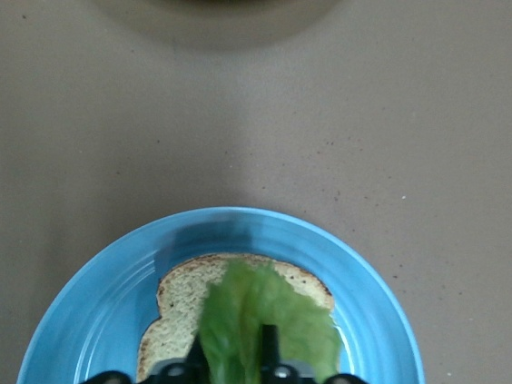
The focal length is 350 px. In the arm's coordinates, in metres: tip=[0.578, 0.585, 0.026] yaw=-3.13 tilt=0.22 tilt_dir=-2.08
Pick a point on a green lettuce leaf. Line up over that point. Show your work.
Green lettuce leaf: at (261, 310)
Spot straight below the gripper: (240, 347)
Offset right in the image ≈ 0.009 m
Offset up in the image ≈ 0.019 m
Image right, in the arm's axes = (cos(yaw), sin(yaw)) = (cos(-3.13), sin(-3.13)) = (-1.000, -0.012)
Image up, in the arm's axes = (-sin(yaw), cos(yaw)) = (0.012, -1.000)
Move = offset right × image right + offset up × image up = 0.009 × (-1.000, -0.012) + 0.019 × (0.012, -1.000) = (-0.009, -0.019) m
New position = tip + move = (0.578, 0.585) + (-0.009, -0.019) = (0.569, 0.566) m
Distance to move = √((-0.009)² + (-0.019)²) = 0.021 m
Lined up before the move (within 0.02 m)? 0.021 ≥ 0.02, so no
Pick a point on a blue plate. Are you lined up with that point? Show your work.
Blue plate: at (90, 310)
Spot straight below the gripper: (240, 347)
Offset right in the image ≈ -0.072 m
Offset up in the image ≈ 0.018 m
Image right, in the arm's axes = (cos(yaw), sin(yaw)) = (cos(-3.13), sin(-3.13)) = (-1.000, -0.012)
Image up, in the arm's axes = (-sin(yaw), cos(yaw)) = (0.012, -1.000)
Move = offset right × image right + offset up × image up = -0.072 × (-1.000, -0.012) + 0.018 × (0.012, -1.000) = (0.072, -0.017) m
New position = tip + move = (0.578, 0.585) + (0.072, -0.017) = (0.650, 0.568) m
Distance to move = √(0.072² + (-0.017)²) = 0.074 m
Lined up (within 0.02 m)? 0.074 ≥ 0.02, so no
